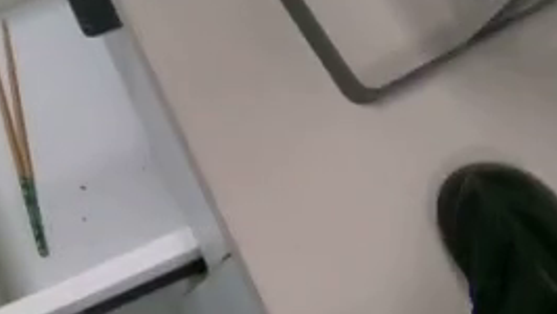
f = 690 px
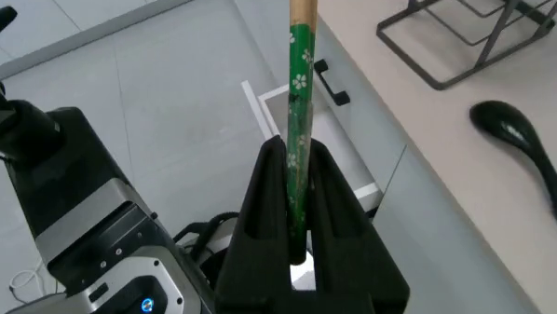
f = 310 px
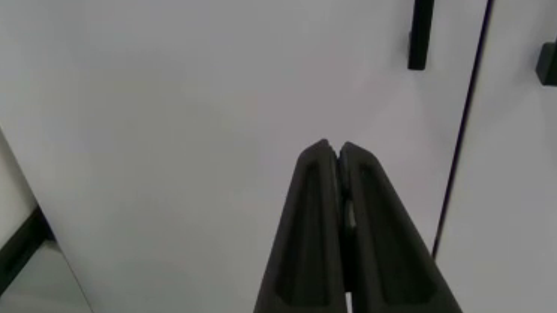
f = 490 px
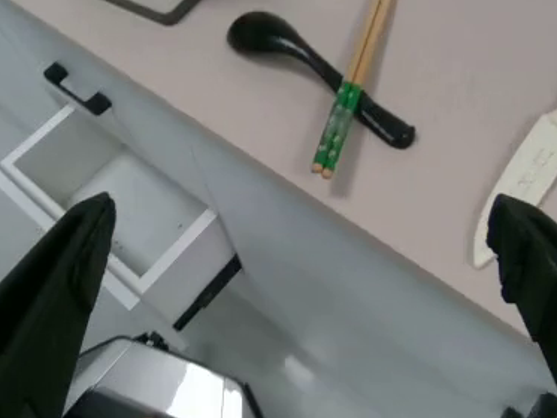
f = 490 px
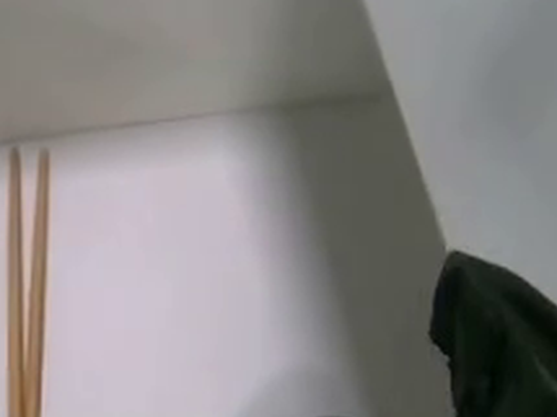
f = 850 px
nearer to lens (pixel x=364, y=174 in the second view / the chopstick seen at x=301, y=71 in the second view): The chopstick seen at x=301, y=71 in the second view.
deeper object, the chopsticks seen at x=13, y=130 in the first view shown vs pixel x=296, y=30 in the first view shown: The chopsticks seen at x=13, y=130 in the first view shown.
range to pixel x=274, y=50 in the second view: 0.95 m.
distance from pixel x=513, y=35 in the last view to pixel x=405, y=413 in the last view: 0.23 m.
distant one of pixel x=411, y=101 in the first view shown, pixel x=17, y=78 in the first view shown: Pixel x=17, y=78 in the first view shown.
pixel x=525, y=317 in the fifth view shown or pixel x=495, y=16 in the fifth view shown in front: Pixel x=525, y=317 in the fifth view shown.
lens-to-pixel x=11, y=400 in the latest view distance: 0.35 m.
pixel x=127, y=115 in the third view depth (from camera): 0.40 m.
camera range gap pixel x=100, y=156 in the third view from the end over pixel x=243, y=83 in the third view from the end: 0.08 m.
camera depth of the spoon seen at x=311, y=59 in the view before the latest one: 0.33 m.
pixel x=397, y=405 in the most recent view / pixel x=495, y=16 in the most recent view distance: 0.23 m.
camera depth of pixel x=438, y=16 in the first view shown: 0.25 m.
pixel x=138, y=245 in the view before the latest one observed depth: 0.77 m.
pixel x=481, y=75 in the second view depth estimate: 0.34 m.
